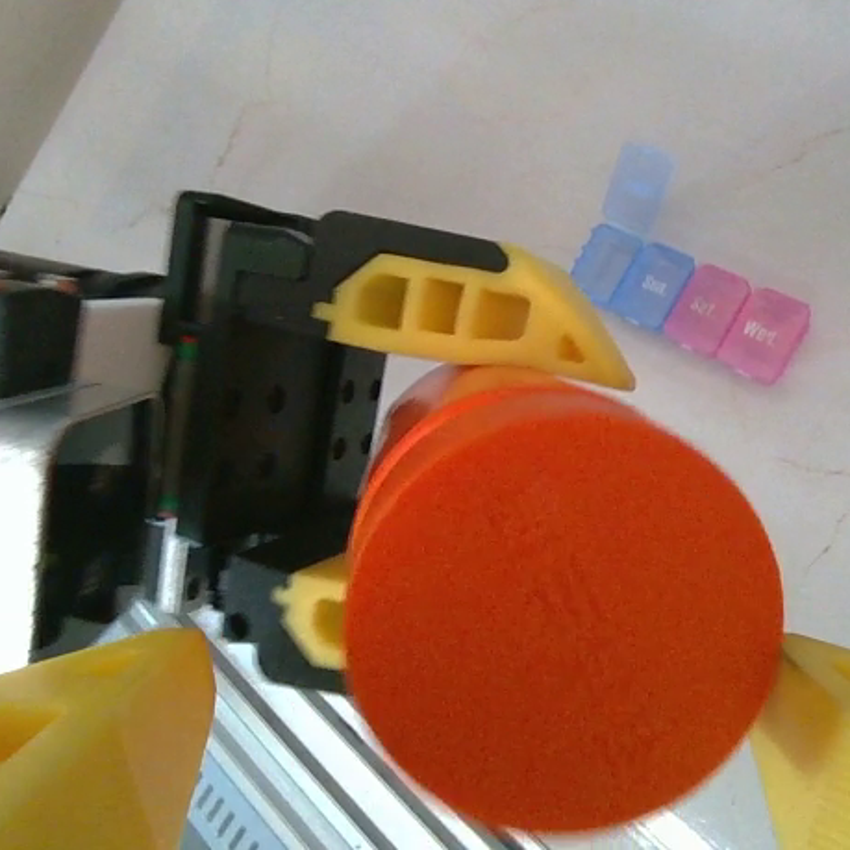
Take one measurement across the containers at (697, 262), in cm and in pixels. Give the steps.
Actual size ≈ 11.2 cm
Endpoints: (604, 216), (808, 318)
Size in pixels = √((808 - 604)² + (318 - 216)²) = 228 px
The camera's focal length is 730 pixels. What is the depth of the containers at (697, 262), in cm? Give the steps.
Depth = focal length · actual size / size in pixels = 730 · 11.2 / 228 = 35.9 cm
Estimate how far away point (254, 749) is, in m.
0.428
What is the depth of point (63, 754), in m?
0.063
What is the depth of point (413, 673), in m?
0.077
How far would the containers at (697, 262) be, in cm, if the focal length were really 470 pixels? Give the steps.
Depth = focal length · actual size / size in pixels = 470 · 11.2 / 228 = 23.1 cm
